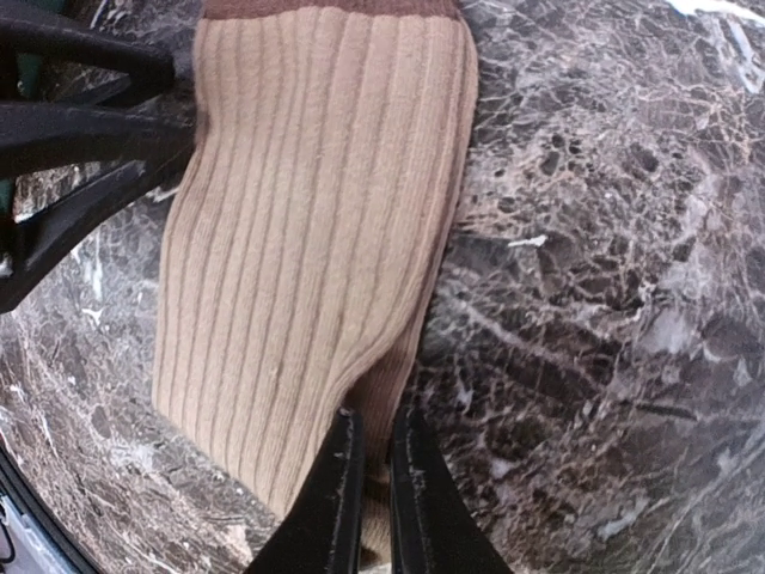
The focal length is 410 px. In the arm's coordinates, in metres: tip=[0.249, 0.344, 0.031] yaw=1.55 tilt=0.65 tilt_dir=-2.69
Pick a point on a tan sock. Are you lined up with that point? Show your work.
Tan sock: pixel (312, 212)
Spot straight below the gripper: (393, 415)
Error right in the image ≈ -0.020 m
Error up in the image ≈ 0.048 m
Image right, in the arm's axes = (cos(yaw), sin(yaw)) = (cos(1.55), sin(1.55)) = (0.021, 1.000)
Image up, in the arm's axes = (-sin(yaw), cos(yaw)) = (-1.000, 0.021)
Move = error right × image right + error up × image up = -0.020 × (0.021, 1.000) + 0.048 × (-1.000, 0.021) = (-0.048, -0.019) m
Goal = tip + move = (0.249, 0.344) + (-0.048, -0.019) = (0.201, 0.325) m
Distance to move = √((-0.048)² + (-0.019)²) = 0.052 m
Lined up (within 0.02 m)? 0.052 ≥ 0.02, so no
